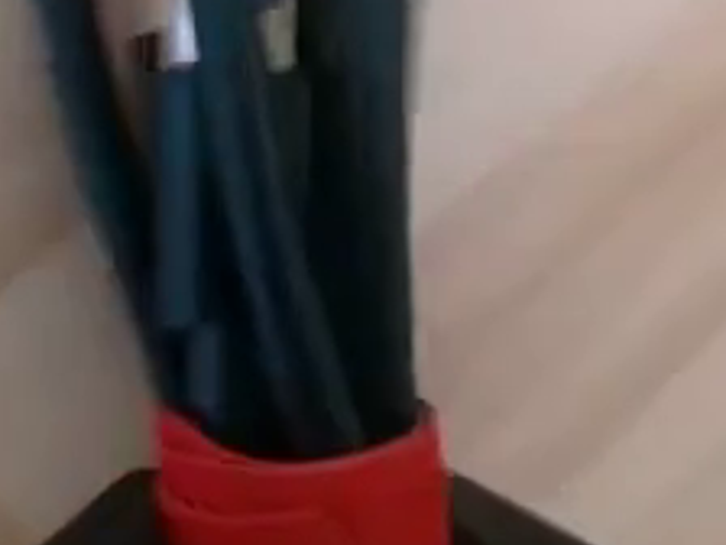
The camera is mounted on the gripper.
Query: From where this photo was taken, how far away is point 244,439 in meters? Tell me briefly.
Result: The depth at point 244,439 is 0.081 m.
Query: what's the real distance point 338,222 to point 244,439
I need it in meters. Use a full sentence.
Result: The actual distance between point 338,222 and point 244,439 is close to 0.018 m.
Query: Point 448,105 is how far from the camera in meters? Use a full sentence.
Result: From the viewpoint of this photo, point 448,105 is 0.100 m away.
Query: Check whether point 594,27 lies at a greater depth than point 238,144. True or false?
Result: True
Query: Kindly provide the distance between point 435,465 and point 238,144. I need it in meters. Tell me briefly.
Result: The distance from point 435,465 to point 238,144 is 0.029 m.
